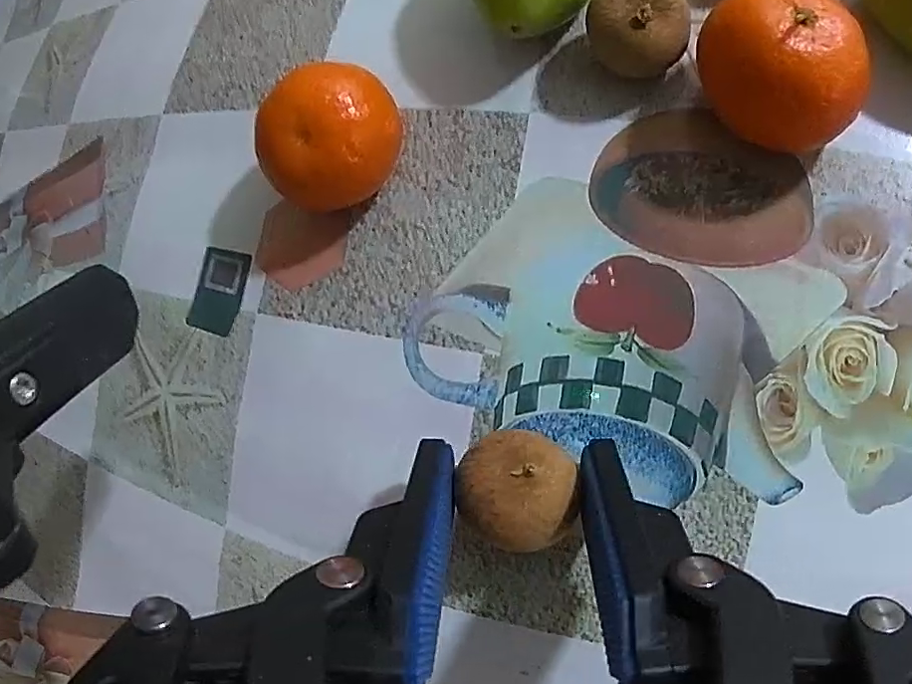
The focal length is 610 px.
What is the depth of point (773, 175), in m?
0.130
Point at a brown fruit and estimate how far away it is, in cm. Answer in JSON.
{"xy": [515, 477], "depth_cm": 11.1}
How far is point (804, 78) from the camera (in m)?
0.103
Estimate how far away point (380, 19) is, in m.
0.164
